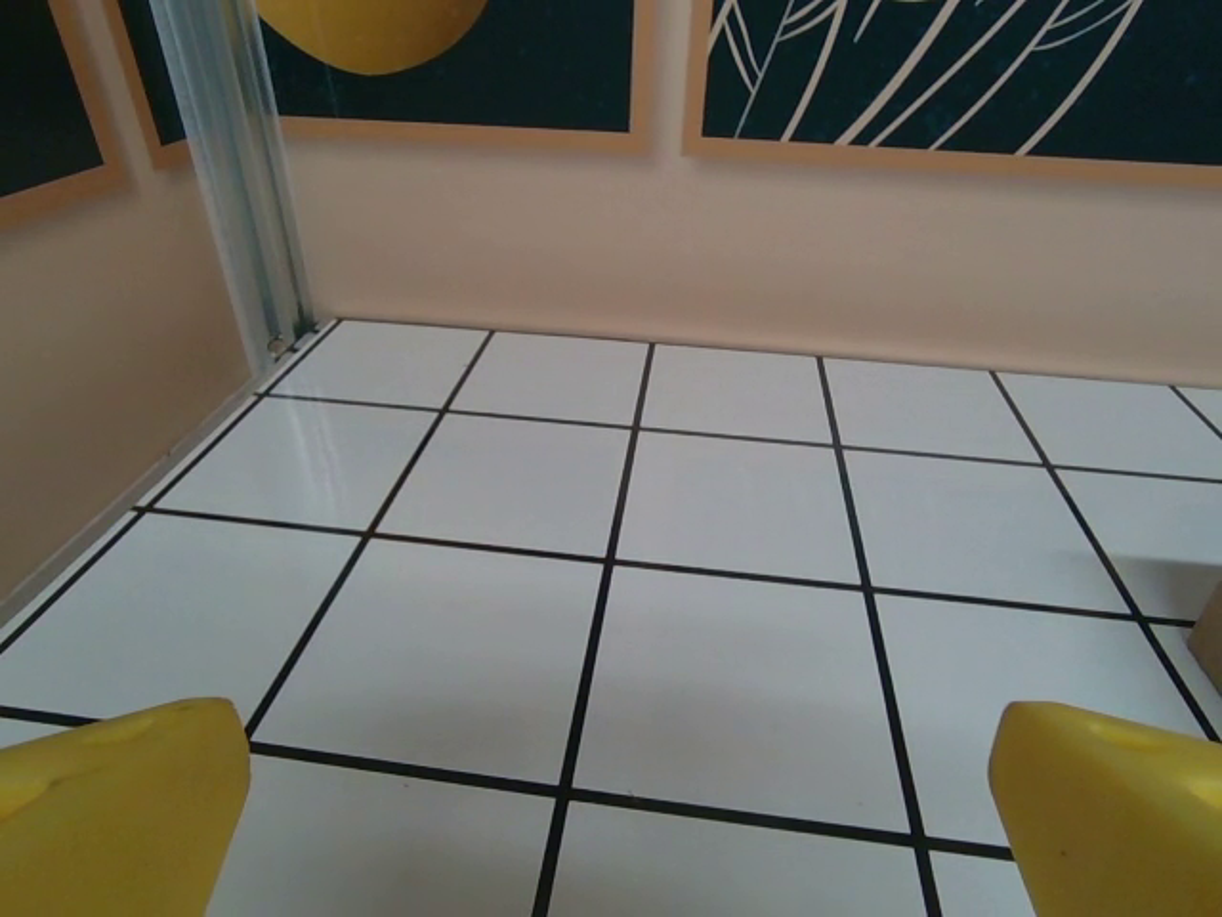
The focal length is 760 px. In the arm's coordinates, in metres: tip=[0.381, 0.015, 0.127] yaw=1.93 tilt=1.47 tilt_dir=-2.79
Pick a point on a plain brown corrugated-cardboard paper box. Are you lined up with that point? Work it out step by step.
Plain brown corrugated-cardboard paper box: at (1207, 635)
Going straight down, the gripper lands: below the picture
Error right in the picture: about 0.212 m
Error up in the picture: about 0.129 m
Picture right, in the arm's axes = (cos(yaw), sin(yaw)) = (cos(1.93), sin(1.93)) = (-0.352, 0.936)
Picture up, in the arm's axes = (-sin(yaw), cos(yaw)) = (-0.936, -0.352)
Move = error right * picture right + error up * picture up = 0.212 * (-0.352, 0.936) + 0.129 * (-0.936, -0.352) = (-0.195, 0.153) m
Target = tip + move = (0.381, 0.015) + (-0.195, 0.153) = (0.186, 0.168) m
Distance to move = sqrt((-0.195)^2 + 0.153^2) = 0.248 m
Lined up (within 0.02 m)? 0.248 >= 0.02, so no
